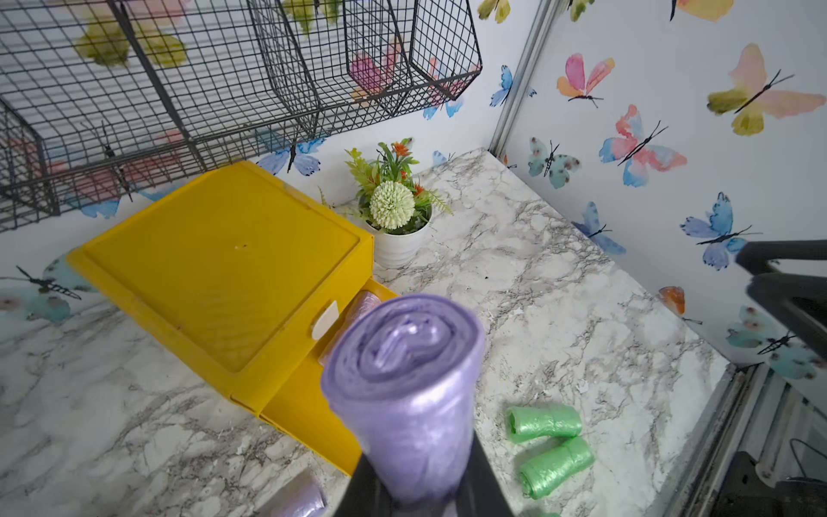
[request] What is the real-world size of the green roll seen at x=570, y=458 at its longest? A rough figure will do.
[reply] approx. 11 centimeters
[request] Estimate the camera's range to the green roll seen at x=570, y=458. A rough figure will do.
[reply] approx. 40 centimeters
